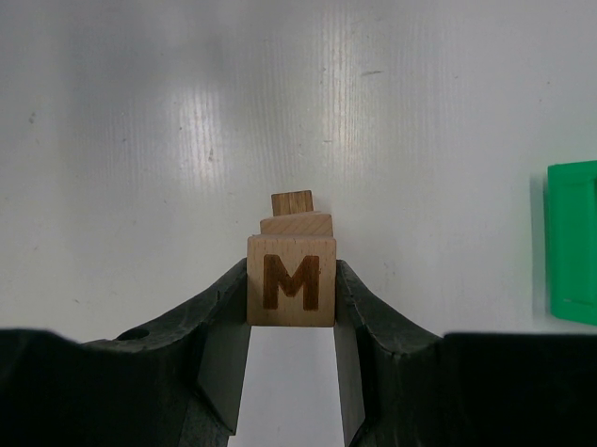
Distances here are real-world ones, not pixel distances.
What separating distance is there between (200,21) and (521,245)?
0.331 metres

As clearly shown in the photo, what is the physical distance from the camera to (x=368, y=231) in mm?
314

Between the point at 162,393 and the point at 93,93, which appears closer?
the point at 162,393

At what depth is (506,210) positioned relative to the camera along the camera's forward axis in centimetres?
30.6

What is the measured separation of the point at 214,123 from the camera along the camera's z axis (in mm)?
315

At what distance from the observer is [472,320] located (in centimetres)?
31.4

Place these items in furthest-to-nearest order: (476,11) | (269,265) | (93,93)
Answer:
(93,93) → (476,11) → (269,265)

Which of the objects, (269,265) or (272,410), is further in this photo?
(272,410)

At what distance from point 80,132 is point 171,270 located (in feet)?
0.471

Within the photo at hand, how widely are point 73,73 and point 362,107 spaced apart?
24.9cm

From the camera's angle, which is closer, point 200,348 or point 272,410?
point 200,348

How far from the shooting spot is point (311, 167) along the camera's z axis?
1.027 feet

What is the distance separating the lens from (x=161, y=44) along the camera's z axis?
0.313 m

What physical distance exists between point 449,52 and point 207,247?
0.858ft

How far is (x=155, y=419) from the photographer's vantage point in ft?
0.200

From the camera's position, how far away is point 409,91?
0.305 meters

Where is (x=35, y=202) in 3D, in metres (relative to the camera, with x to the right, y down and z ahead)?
(-0.232, -0.018, 0.328)

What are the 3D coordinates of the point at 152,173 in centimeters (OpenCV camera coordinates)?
(-12.6, -4.3, 32.1)

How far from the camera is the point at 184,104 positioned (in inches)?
12.42

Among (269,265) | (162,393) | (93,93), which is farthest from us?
(93,93)

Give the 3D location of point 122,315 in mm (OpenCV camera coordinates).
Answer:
(-155, 82, 330)

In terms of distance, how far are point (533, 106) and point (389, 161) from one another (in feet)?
0.420

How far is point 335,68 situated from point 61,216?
27.0cm
